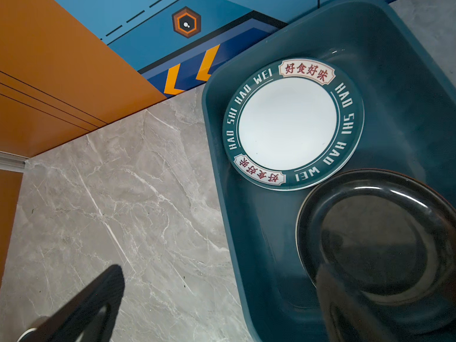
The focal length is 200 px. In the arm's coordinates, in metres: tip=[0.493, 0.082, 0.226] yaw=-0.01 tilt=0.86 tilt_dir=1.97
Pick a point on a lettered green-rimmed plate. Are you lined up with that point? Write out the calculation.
Lettered green-rimmed plate: at (286, 123)
Where the gripper would land if lowered vertically: (283, 246)
Offset right in the picture ~ 0.022 m
Offset up in the picture ~ 0.154 m
Picture right, in the arm's axes = (cos(yaw), sin(yaw)) = (cos(-0.01), sin(-0.01)) = (1.000, -0.010)
Picture up, in the arm's axes = (-sin(yaw), cos(yaw)) = (0.010, 1.000)
Move = offset right * picture right + offset up * picture up = 0.022 * (1.000, -0.010) + 0.154 * (0.010, 1.000) = (0.024, 0.154) m
Goal = tip + move = (0.493, 0.082) + (0.024, 0.154) = (0.517, 0.236) m
Distance to move = sqrt(0.024**2 + 0.154**2) = 0.156 m
Lined up (within 0.02 m)? 0.156 >= 0.02, so no
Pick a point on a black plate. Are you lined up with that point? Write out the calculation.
Black plate: at (387, 250)
Where the gripper would land if lowered vertically: (283, 246)
Offset right in the picture ~ 0.111 m
Offset up in the picture ~ 0.001 m
Picture right, in the arm's axes = (cos(yaw), sin(yaw)) = (cos(-0.01), sin(-0.01)) = (1.000, -0.010)
Picture up, in the arm's axes = (-sin(yaw), cos(yaw)) = (0.010, 1.000)
Move = offset right * picture right + offset up * picture up = 0.111 * (1.000, -0.010) + 0.001 * (0.010, 1.000) = (0.111, 0.000) m
Goal = tip + move = (0.493, 0.082) + (0.111, 0.000) = (0.604, 0.082) m
Distance to move = sqrt(0.111**2 + 0.000**2) = 0.111 m
Lined up (within 0.02 m)? 0.111 >= 0.02, so no
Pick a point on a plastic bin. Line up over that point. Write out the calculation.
Plastic bin: at (433, 112)
Where the gripper would land if lowered vertically: (283, 246)
Offset right in the picture ~ 0.167 m
Offset up in the picture ~ 0.128 m
Picture right, in the arm's axes = (cos(yaw), sin(yaw)) = (cos(-0.01), sin(-0.01)) = (1.000, -0.010)
Picture up, in the arm's axes = (-sin(yaw), cos(yaw)) = (0.010, 1.000)
Move = offset right * picture right + offset up * picture up = 0.167 * (1.000, -0.010) + 0.128 * (0.010, 1.000) = (0.168, 0.126) m
Goal = tip + move = (0.493, 0.082) + (0.168, 0.126) = (0.661, 0.208) m
Distance to move = sqrt(0.168**2 + 0.126**2) = 0.210 m
Lined up before the move (within 0.02 m)? 0.210 >= 0.02, so no
